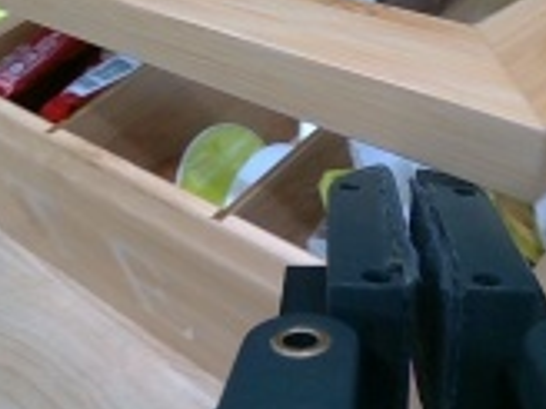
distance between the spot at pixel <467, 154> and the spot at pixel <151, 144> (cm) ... 16.2
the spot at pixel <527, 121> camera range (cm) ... 8.0
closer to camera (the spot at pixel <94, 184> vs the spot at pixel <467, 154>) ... spot at pixel <467, 154>
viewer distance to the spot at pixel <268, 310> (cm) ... 15.9
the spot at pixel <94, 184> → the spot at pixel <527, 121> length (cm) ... 13.3
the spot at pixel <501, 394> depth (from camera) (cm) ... 7.6
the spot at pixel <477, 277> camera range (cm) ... 7.6
